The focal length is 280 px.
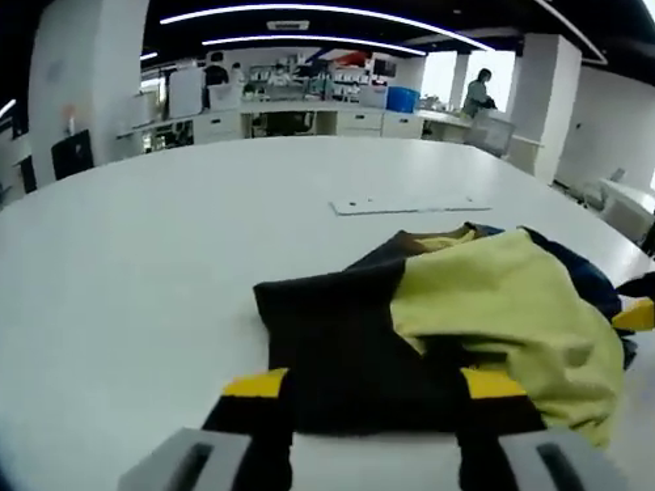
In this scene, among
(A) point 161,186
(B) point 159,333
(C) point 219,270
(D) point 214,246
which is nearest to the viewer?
(B) point 159,333

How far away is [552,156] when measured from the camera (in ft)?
10.47

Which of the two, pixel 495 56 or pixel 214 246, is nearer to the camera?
pixel 214 246

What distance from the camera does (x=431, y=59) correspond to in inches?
222.12

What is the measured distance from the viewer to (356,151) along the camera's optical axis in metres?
0.73

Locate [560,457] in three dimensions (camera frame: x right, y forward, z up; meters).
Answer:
(0.055, 0.034, -0.054)

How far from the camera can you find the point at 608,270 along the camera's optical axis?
11.16 inches

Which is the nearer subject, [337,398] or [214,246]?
[337,398]

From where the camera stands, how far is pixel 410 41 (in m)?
5.51

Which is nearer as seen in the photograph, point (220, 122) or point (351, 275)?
point (351, 275)

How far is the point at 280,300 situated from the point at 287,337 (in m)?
0.03

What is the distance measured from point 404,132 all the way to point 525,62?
326.5cm

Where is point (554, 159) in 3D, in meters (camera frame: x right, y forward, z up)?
(3.626, 3.217, 1.501)

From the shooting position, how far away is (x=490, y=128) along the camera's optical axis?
2213 millimetres

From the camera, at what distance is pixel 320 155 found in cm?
68.3

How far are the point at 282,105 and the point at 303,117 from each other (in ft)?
2.91

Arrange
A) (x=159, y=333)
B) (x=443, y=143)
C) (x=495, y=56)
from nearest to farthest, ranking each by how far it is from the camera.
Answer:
(x=159, y=333), (x=443, y=143), (x=495, y=56)

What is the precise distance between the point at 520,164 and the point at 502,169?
11.160 ft

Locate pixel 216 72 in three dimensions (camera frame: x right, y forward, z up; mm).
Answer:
(-1777, 3350, 2587)

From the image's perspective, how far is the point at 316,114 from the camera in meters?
2.73

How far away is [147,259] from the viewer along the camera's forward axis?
11.65 inches

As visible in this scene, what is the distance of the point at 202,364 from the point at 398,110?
273.0 centimetres

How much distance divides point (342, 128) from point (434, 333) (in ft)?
7.40
